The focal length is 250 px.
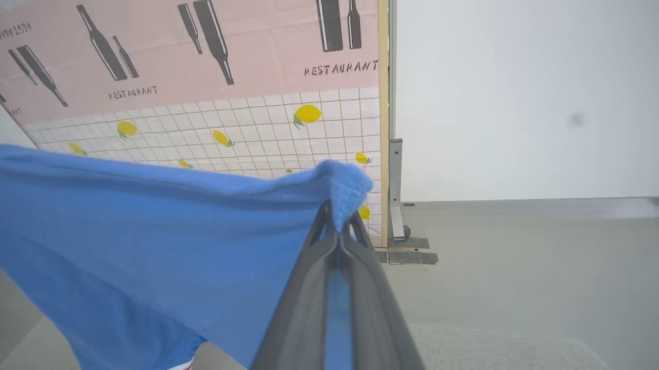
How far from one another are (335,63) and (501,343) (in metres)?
0.62

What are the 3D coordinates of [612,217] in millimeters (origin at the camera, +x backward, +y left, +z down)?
(-928, -1073, 128)

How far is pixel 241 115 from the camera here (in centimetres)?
70.5

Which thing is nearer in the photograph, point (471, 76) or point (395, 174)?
point (471, 76)

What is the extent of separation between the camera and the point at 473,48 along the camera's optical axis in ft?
2.26

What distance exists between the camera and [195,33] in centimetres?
58.6

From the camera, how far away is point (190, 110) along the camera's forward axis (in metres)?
0.72

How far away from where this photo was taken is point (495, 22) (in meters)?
0.65

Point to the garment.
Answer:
[154,230]

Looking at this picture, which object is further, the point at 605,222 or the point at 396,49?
the point at 605,222

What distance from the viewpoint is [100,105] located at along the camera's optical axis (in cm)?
74.1

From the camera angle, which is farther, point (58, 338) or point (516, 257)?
point (516, 257)

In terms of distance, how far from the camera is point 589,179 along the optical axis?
878 mm

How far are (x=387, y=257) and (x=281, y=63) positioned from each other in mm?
724

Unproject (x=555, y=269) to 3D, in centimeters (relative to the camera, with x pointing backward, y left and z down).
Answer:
(-81.8, -73.9, 28.4)

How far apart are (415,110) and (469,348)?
65.7 centimetres

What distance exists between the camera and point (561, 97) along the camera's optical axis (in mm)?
730

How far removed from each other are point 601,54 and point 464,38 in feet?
1.22
